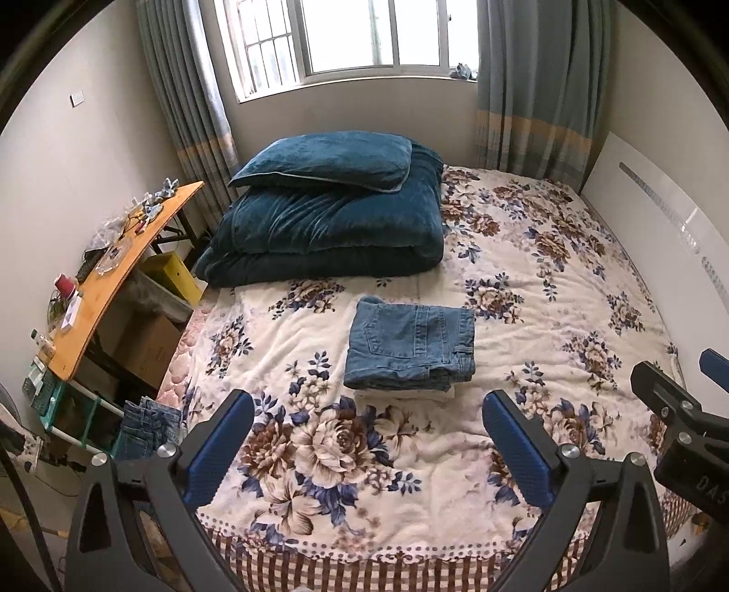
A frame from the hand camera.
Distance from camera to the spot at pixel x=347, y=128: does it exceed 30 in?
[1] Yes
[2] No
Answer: [1] Yes
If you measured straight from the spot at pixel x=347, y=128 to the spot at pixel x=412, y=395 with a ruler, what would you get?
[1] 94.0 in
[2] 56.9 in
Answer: [2] 56.9 in
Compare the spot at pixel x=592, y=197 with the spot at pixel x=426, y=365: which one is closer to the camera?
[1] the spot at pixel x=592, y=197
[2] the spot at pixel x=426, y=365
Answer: [2] the spot at pixel x=426, y=365
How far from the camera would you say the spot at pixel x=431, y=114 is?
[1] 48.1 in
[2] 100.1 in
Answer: [1] 48.1 in
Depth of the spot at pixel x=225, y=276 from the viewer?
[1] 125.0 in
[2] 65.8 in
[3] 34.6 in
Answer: [3] 34.6 in
